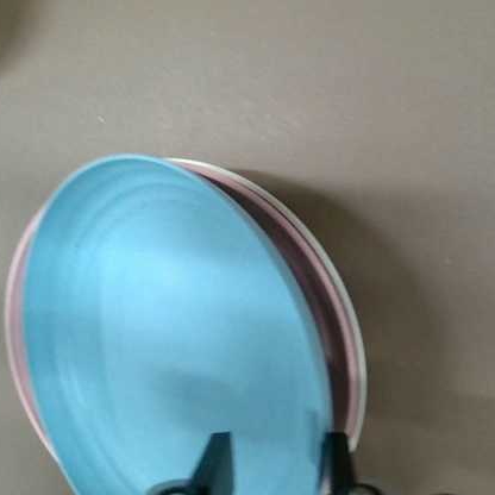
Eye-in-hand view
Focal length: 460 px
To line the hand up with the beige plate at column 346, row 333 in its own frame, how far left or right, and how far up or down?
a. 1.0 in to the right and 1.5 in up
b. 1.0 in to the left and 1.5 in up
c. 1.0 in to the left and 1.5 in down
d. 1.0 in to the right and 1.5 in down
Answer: a.
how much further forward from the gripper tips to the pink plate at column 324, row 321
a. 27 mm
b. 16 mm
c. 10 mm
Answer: a.
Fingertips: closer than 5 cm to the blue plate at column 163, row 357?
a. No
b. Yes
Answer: a.
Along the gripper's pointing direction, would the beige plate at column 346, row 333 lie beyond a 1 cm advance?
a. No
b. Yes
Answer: b.
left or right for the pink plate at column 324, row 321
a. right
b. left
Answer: a.
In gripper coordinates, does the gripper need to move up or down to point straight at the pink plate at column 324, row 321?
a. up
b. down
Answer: a.
